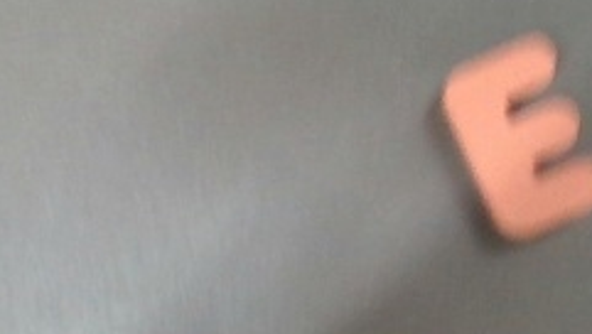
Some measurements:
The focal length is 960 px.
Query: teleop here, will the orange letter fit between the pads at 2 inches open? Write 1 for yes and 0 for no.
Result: 1
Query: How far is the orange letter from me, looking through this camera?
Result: 6.7 inches
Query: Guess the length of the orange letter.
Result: 1.3 inches
